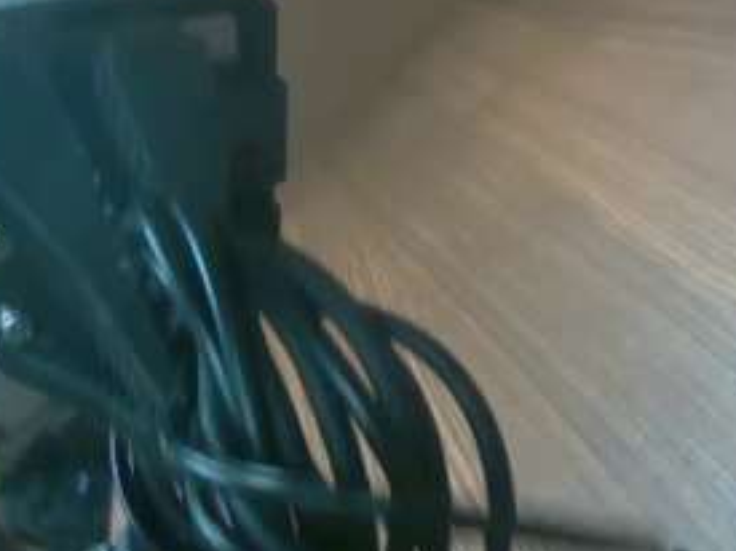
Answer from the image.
Q: Range to pixel (255,469)? Use millimeters. Roughly is fine. Answer in JSON.
A: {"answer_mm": 118}
Q: Can you see whether pixel (212,407) or pixel (659,330) is farther from the camera? Answer in JSON.
A: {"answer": "pixel (659,330)"}
Q: Which sits in front relative to the camera, pixel (111,44) or pixel (376,209)? Answer in JSON.
A: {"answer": "pixel (111,44)"}
